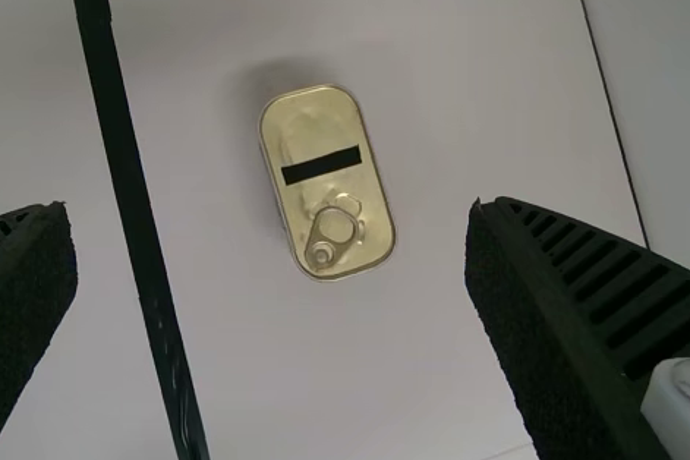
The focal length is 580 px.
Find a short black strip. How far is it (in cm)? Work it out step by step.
Location: (324, 163)
Edge pixels: (283, 176), (360, 153)
Size in the image = √((360 - 283)² + (176 - 153)²) = 80 px
Actual size ≈ 4.3 cm
Depth = focal length × actual size / size in the image = 580 × 4.3 / 80 = 31.2 cm
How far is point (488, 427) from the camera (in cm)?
35.0
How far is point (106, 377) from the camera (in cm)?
32.4
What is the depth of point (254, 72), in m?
0.351
